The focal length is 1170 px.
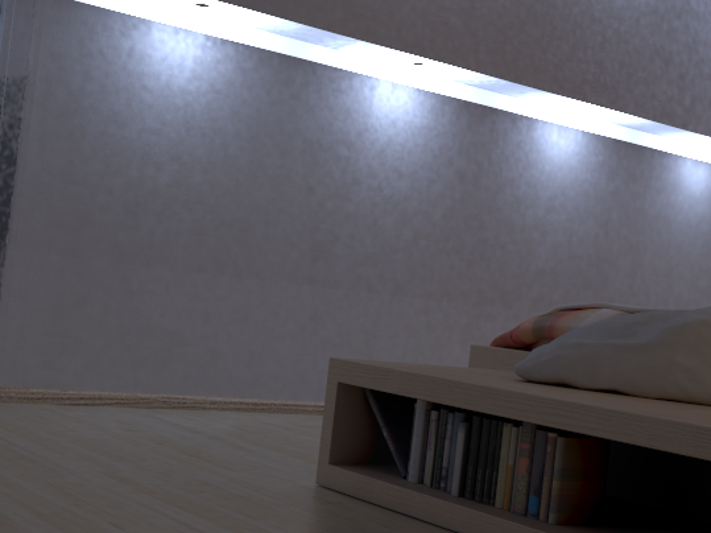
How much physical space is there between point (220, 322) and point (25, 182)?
86 centimetres

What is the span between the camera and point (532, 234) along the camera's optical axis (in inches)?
199

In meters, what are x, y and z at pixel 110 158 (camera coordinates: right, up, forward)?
(-0.82, 0.36, 3.88)

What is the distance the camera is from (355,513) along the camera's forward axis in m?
2.47

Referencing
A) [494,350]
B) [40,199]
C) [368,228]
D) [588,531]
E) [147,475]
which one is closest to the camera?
[588,531]

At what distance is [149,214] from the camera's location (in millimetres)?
3974

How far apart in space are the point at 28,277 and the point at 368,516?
5.71ft

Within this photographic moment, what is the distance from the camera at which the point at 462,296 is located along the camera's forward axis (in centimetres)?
483

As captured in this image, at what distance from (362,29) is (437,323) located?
1.26 m

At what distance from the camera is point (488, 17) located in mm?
4554

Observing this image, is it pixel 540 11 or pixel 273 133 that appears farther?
pixel 540 11

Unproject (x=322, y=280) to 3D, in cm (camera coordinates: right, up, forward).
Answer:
(-12, -5, 441)

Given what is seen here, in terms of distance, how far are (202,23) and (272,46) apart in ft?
0.96

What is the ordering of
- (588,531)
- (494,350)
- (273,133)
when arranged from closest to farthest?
(588,531)
(494,350)
(273,133)

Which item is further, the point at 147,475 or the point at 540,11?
the point at 540,11

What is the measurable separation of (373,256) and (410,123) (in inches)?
21.8

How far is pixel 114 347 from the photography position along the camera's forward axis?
12.8ft

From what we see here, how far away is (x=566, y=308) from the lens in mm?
3326

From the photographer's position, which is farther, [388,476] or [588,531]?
[388,476]

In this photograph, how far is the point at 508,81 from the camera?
463 centimetres

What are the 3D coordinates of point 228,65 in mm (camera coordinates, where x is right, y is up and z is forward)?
(-448, 711, 4130)

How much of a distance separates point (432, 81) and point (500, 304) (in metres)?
0.99

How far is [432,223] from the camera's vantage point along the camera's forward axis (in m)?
4.72
